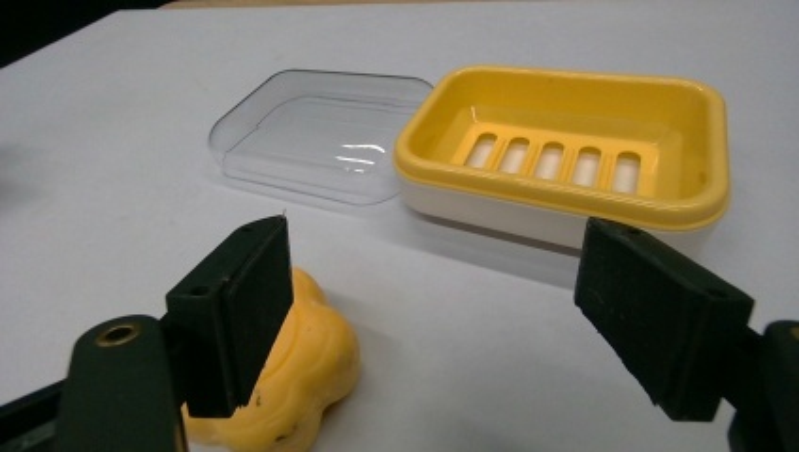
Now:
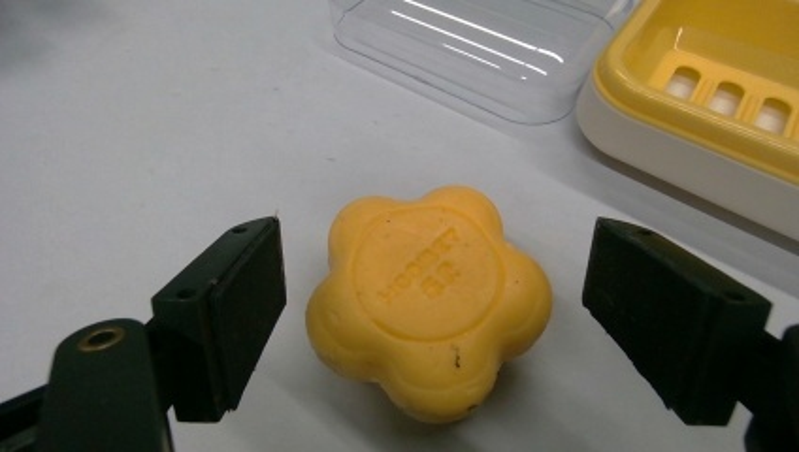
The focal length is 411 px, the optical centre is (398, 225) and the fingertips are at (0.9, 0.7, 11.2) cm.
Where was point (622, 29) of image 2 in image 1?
[408, 123]
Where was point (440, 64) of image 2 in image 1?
[298, 173]
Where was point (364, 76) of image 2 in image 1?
[241, 197]
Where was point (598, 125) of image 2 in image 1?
[410, 195]
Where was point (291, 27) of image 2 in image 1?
[187, 171]
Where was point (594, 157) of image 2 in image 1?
[423, 218]
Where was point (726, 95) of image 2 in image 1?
[521, 146]
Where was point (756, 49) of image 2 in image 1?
[528, 110]
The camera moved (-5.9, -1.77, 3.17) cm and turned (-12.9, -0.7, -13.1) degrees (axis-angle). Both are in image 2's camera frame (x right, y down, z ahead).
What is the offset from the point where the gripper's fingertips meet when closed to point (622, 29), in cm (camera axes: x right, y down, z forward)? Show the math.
In image 1: (408, 123)
Lens distortion: small
Corrected for the turn = (408, 123) rotated by (12.9, 0.7, 13.1) degrees = (450, 24)
Shift in x = 450 - 622 = -172 px
Pixels from centre = 450 - 398 = 52 px
Depth = (focal length * move right - pixels from centre * move ahead) / shift = (411 * (-5.9) - 52 * 3.17) / (-172) = (-2424.9 - 164.84) / (-172) = -2589.74 / (-172) = 15.1 cm
Right of the camera ≈ 8.4 cm
Down from the camera ≈ -7.3 cm
Offset = (right, down, depth) - fingertips = (8.4, -7.3, 15.1) - (0.9, 0.7, 11.2) = (7.5, -8.0, 3.9) cm
Would closing now pinch that exact spot? no
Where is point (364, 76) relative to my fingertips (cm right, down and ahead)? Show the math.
In image 1: (241, 197)
Lens distortion: small
Corrected for the turn = (241, 197) rotated by (12.9, 0.7, 13.1) degrees = (260, 65)
Shift in x = 260 - 364 = -104 px
Pixels from centre = 260 - 398 = -138 px
Depth = (focal length * move right - pixels from centre * move ahead) / shift = (411 * (-5.9) - (-138) * 3.17) / (-104) = (-2424.9 - (-437.46)) / (-104) = -1987.44 / (-104) = 19.1 cm
Right of the camera = (x - centre x) * depth / focal length = (364 - 398) * 19.1 / 411 = -1.6 cm
Down from the camera = (y - centre y) * depth / focal length = (76 - 225) * 19.1 / 411 = -6.9 cm
Offset = (right, down, depth) - fingertips = (-1.6, -6.9, 19.1) - (0.9, 0.7, 11.2) = (-2.5, -7.6, 7.9) cm
Would closing now pinch that exact spot? no
